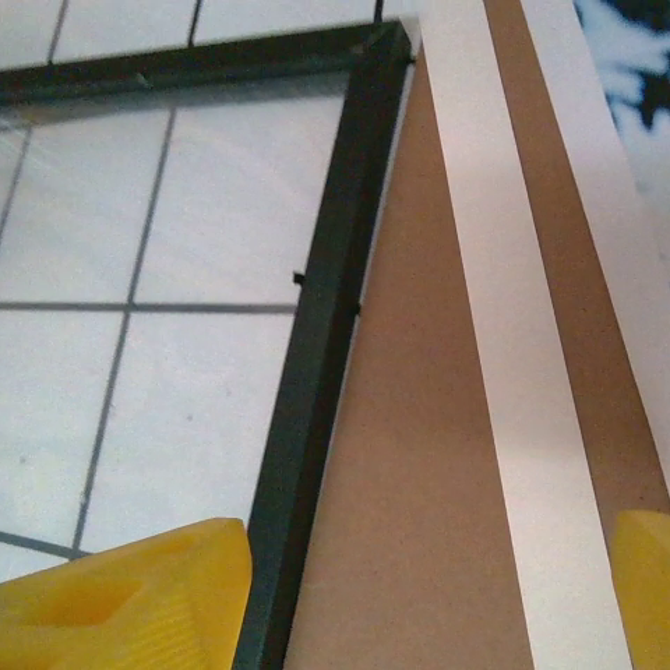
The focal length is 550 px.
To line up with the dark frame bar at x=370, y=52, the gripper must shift left.
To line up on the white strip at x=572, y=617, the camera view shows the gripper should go down.
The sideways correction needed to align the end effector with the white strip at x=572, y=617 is 4.0 cm to the right.
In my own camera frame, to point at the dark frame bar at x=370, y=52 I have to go up.
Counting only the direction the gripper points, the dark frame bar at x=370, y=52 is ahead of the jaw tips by 16.0 cm.
